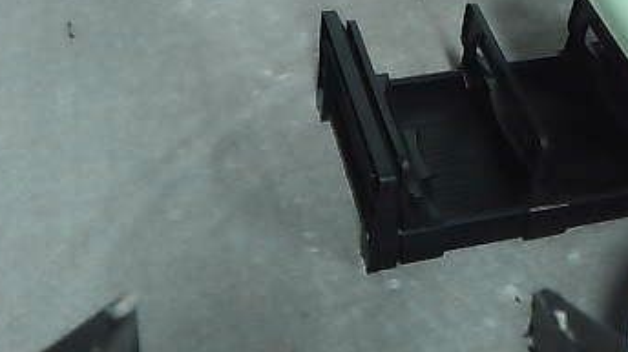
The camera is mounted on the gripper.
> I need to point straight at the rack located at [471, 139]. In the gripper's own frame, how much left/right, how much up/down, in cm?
7.8 cm right, then 10.8 cm down
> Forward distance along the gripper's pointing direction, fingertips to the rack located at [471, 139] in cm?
34.4 cm
